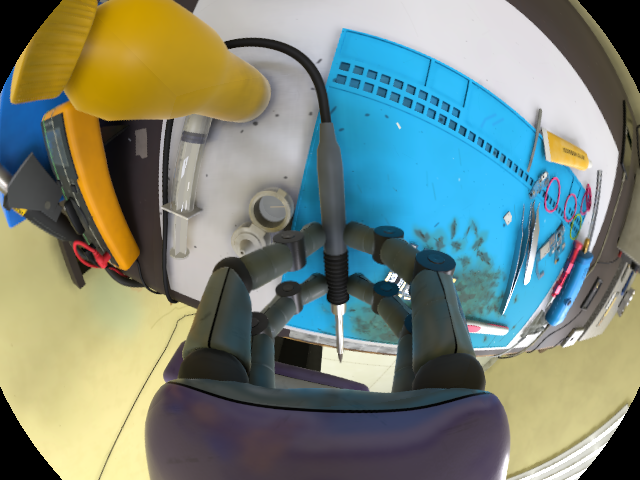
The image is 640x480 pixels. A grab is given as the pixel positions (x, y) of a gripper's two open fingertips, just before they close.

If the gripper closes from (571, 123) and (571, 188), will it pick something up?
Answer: Yes

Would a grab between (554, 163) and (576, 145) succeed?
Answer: No

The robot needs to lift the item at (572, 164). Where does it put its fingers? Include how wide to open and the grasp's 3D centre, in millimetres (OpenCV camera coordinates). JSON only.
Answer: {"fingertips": [[563, 179], [564, 126]], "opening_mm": 56, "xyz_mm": [249, -88, 95]}

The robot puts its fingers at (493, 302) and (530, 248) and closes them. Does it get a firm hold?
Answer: No

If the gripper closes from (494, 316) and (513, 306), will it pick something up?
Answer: No

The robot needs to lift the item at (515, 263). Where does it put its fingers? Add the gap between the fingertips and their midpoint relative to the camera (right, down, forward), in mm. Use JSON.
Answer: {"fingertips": [[503, 271], [523, 264]], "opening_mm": 32, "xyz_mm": [203, 29, 155]}

